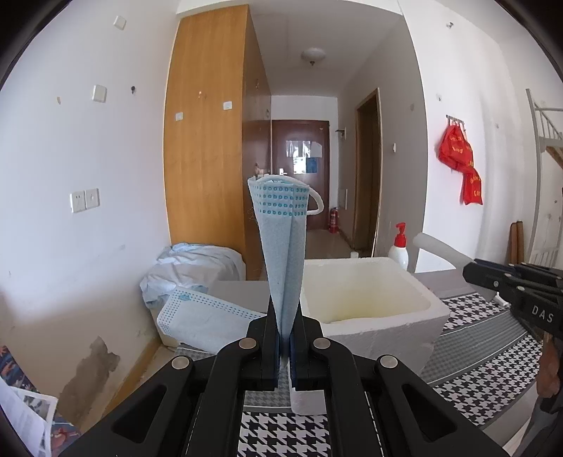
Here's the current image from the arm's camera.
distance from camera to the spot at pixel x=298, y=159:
143.4 inches
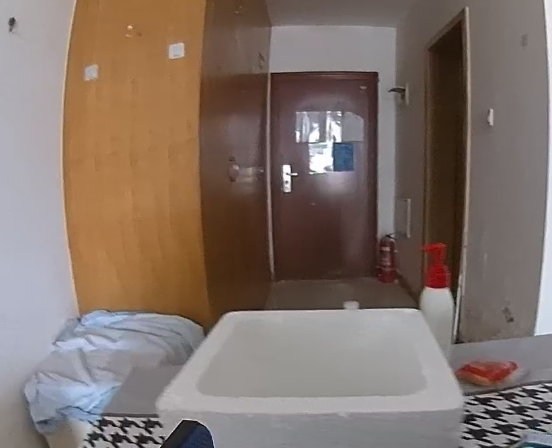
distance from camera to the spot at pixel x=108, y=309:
62.1 inches
